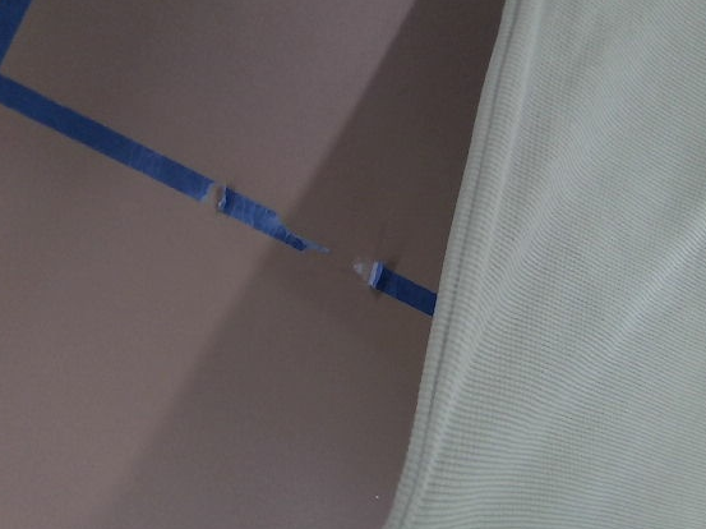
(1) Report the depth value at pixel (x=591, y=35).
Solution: The photo places pixel (x=591, y=35) at a depth of 228 mm.
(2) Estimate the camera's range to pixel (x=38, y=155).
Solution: Pixel (x=38, y=155) appears at a camera distance of 224 mm.
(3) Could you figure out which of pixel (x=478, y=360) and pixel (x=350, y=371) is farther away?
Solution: Between pixel (x=350, y=371) and pixel (x=478, y=360), the one that lies farther from the camera is pixel (x=350, y=371).
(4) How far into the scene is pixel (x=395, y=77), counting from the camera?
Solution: Pixel (x=395, y=77) is at a depth of 252 mm.
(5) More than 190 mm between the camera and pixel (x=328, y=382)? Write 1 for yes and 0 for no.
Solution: 1
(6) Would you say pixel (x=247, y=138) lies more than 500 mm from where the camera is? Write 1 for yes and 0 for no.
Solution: 0
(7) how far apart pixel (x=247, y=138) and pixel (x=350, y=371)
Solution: The distance separating pixel (x=247, y=138) and pixel (x=350, y=371) is roughly 109 mm.
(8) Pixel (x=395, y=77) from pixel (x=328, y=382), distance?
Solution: The actual distance between pixel (x=395, y=77) and pixel (x=328, y=382) is close to 134 mm.
